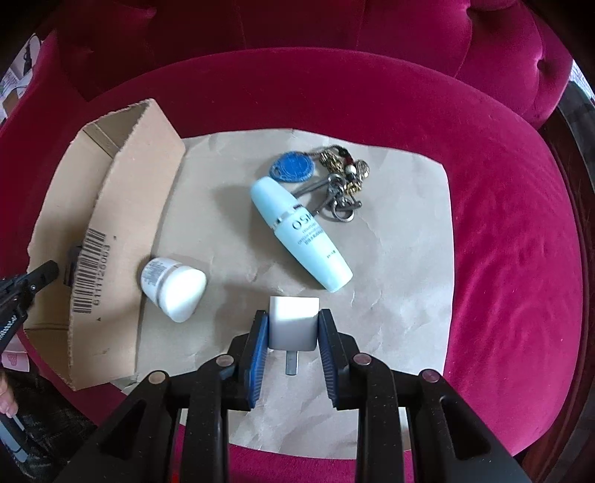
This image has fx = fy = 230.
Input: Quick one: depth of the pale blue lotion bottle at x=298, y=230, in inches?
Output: 5.5
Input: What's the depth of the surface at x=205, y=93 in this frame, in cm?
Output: 20.8
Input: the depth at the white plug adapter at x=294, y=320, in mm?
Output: 114
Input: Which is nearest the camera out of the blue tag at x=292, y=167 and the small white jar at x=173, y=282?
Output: small white jar
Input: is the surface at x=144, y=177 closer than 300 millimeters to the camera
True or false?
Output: True.
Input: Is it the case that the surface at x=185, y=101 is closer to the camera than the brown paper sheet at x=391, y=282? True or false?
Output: False.
